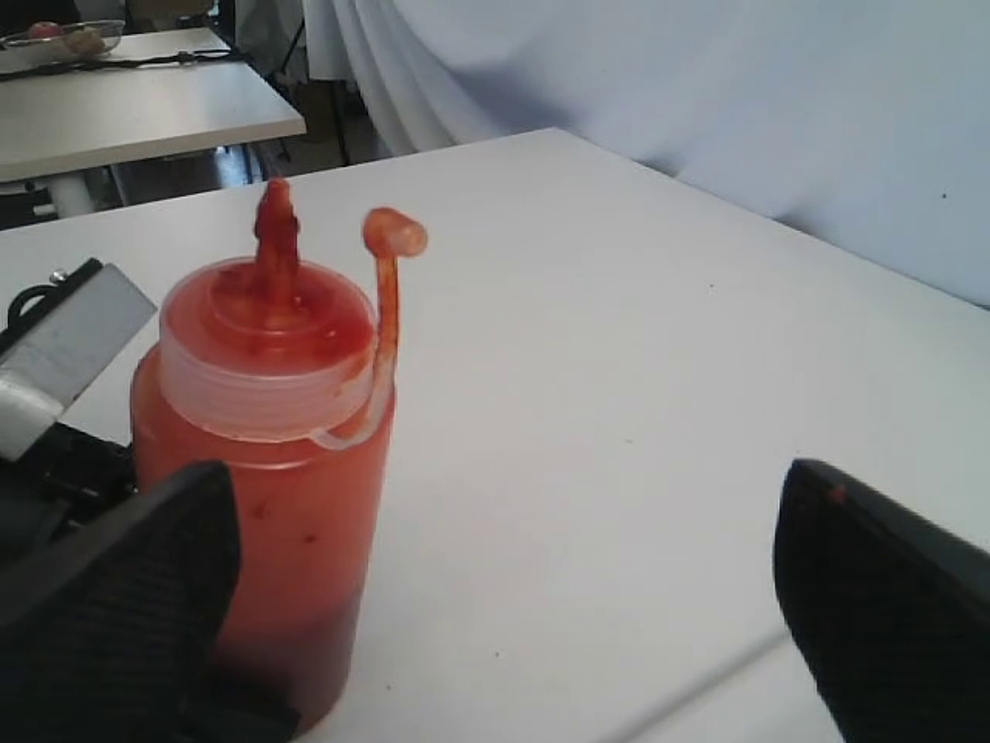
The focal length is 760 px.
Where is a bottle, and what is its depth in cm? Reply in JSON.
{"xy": [266, 375], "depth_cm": 18.1}
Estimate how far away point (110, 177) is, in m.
1.158
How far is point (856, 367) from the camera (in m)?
0.479
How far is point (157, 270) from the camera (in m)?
0.632
